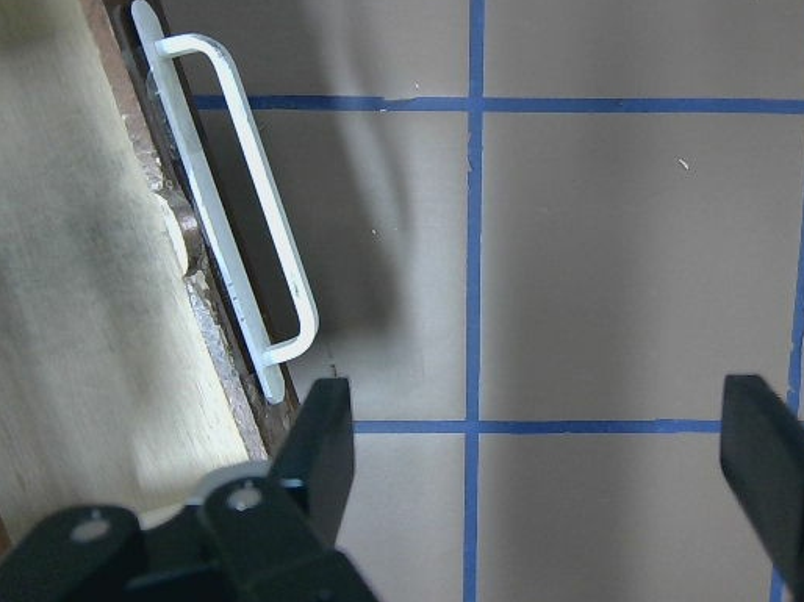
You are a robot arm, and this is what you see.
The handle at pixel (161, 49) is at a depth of 0.348 m.
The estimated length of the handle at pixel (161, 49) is 0.171 m.
